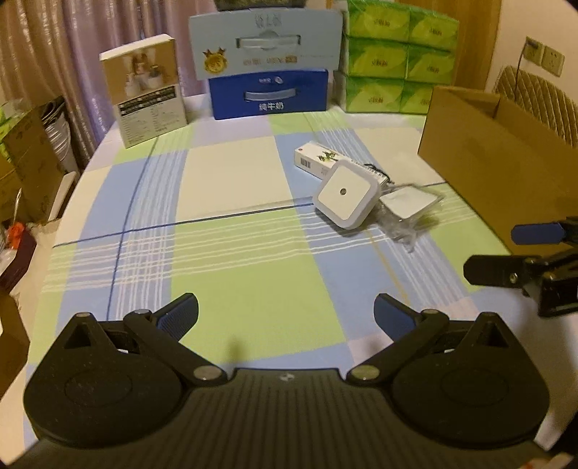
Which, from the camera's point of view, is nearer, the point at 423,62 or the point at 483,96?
the point at 483,96

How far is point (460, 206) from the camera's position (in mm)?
324

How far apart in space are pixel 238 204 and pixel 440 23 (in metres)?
0.545

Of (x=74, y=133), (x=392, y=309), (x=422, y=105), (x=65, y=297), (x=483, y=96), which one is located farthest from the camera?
(x=74, y=133)

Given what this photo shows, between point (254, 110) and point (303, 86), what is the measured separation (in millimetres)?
106

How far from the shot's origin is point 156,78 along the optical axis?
0.374 metres

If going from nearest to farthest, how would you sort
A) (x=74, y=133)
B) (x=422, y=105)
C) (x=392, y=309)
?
(x=392, y=309) < (x=422, y=105) < (x=74, y=133)

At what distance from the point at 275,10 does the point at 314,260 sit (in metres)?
0.413

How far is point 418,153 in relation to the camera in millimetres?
403

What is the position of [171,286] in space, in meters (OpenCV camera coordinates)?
(-0.113, 0.055, 0.245)

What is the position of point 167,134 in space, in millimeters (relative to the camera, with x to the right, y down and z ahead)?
(-227, -184, 456)

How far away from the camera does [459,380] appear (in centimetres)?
4.9

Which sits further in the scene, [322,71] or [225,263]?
[322,71]

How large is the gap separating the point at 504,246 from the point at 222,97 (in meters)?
0.523

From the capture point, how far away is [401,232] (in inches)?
10.84

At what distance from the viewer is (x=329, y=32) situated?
38.6 centimetres

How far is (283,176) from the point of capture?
0.360m

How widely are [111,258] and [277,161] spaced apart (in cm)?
26.3

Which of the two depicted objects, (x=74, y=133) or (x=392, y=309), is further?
(x=74, y=133)

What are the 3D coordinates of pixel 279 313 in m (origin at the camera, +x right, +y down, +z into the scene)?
(-0.006, 0.072, 0.228)

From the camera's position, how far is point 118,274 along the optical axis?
250 mm

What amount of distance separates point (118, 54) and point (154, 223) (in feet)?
0.992

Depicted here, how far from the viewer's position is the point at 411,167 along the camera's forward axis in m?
0.381
